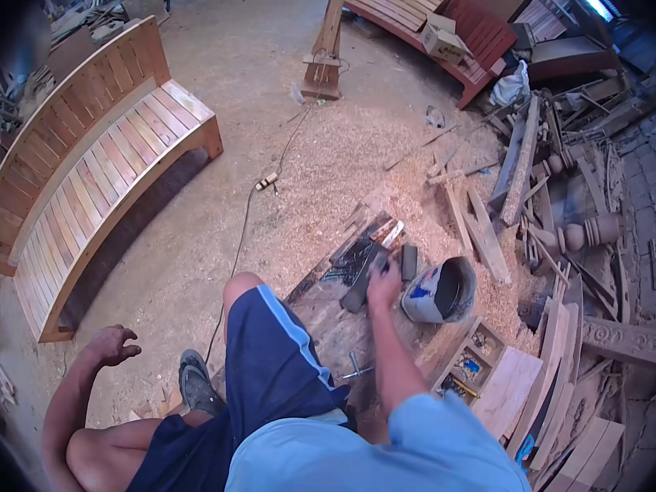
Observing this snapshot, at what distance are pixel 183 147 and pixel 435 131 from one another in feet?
5.289

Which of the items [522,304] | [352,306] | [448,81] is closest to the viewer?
[352,306]

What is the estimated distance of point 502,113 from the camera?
178.7 centimetres

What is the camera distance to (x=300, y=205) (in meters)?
1.434

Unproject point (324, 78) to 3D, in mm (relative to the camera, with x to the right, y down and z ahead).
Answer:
(-33, -1247, 1566)

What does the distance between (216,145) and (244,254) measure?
2.401 feet

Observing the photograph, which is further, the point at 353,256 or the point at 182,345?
the point at 182,345

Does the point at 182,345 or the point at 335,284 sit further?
the point at 182,345

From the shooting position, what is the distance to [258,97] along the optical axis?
5.219 ft

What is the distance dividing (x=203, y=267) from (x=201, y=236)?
19.0 centimetres

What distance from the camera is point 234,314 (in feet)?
1.736

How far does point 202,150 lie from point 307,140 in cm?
73.1

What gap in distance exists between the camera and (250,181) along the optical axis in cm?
149.1

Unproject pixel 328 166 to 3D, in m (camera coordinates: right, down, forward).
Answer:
(0.002, -0.441, 1.357)

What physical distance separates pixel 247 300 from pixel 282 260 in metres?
0.837

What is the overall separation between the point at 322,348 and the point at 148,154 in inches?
49.21

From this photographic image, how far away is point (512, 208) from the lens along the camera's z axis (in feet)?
2.598

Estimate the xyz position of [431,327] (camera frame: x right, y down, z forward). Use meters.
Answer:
(0.308, 0.244, 0.678)

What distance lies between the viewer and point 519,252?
4.103ft

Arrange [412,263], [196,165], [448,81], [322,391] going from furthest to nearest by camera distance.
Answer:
1. [448,81]
2. [196,165]
3. [412,263]
4. [322,391]

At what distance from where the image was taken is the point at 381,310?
541mm

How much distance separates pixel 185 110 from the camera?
1.087m

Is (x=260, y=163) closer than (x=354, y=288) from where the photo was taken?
No
